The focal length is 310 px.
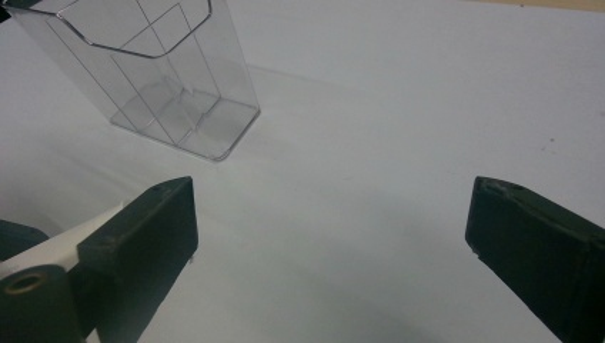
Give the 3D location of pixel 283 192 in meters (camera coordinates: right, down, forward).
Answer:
(-0.012, 0.014, 0.203)

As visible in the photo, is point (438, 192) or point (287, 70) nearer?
point (438, 192)

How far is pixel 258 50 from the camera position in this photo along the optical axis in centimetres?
30.3

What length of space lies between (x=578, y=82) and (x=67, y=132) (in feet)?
1.347

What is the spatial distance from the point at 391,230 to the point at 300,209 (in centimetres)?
5.6

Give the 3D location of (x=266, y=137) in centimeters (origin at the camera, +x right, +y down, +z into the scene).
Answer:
(-2.7, -2.5, 23.3)

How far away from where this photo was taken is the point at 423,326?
5.76 inches

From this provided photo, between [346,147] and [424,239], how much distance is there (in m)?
0.080

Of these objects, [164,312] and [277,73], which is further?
[277,73]

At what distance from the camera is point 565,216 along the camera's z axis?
0.068m

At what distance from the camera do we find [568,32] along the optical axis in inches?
9.97

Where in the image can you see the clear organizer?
(153, 65)

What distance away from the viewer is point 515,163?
0.190 m

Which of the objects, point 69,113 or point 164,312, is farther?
point 69,113

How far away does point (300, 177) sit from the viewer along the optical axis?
0.207m

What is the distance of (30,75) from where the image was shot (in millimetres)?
341

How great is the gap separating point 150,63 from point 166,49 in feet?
0.170

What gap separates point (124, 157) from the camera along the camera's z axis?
0.244 meters
